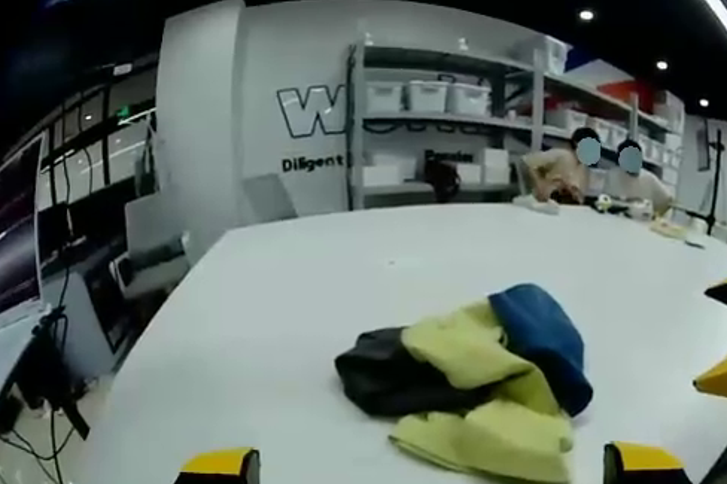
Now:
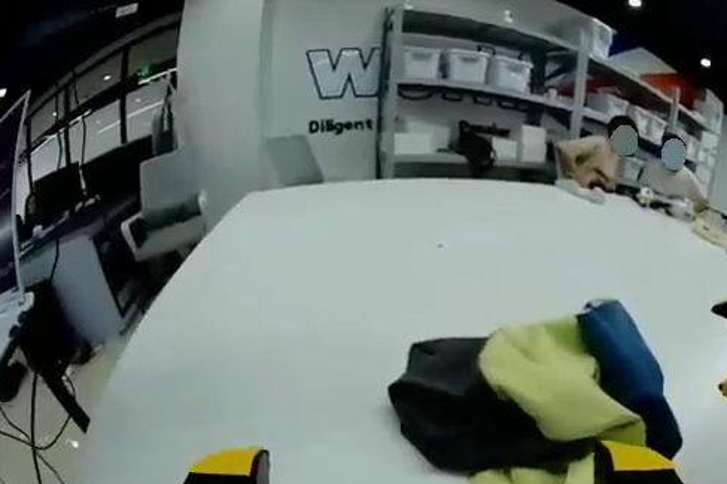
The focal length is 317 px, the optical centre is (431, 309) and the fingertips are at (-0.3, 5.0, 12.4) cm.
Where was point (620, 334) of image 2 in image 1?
[529, 307]
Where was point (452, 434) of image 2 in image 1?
[381, 388]
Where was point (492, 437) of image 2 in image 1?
[413, 390]
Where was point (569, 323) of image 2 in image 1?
[483, 304]
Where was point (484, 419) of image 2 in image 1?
[407, 377]
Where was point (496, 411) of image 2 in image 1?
[417, 372]
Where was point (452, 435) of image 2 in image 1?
[382, 389]
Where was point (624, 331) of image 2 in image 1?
[536, 306]
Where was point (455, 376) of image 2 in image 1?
[384, 347]
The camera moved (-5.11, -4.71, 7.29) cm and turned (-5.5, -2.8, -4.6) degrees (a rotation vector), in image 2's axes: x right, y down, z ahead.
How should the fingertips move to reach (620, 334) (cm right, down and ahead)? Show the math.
Match in image 1: (529, 307)
Lens distortion: too large to triangulate
Depth by eye: about 24.5 cm
Right of the camera: about 16.8 cm
Down from the camera: about 2.2 cm
From the fingertips = (right, down, depth) - fingertips = (16.8, 2.2, 24.5) - (-0.3, 5.0, 12.4) = (17.1, -2.8, 12.1) cm
Between the fingers? no
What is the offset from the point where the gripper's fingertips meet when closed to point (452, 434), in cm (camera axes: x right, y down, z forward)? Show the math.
Match in image 1: (381, 388)
Lens distortion: small
With the camera's turn undone = (381, 388) rotated by (5.5, 2.8, 4.6) degrees = (393, 352)
Parallax in y = 352 - 434 = -82 px
Pixels from centre = 352 - 309 = 43 px
Depth = (focal length * move down - pixels from centre * move ahead) / parallax = (317 * (-4.71) - 43 * 7.29) / (-82) = (-1493.07 - 313.47) / (-82) = -1806.54 / (-82) = 22.0 cm
Right of the camera: about 1.5 cm
Down from the camera: about 9.2 cm
From the fingertips = (right, down, depth) - fingertips = (1.5, 9.2, 22.0) - (-0.3, 5.0, 12.4) = (1.8, 4.2, 9.6) cm
Between the fingers? no
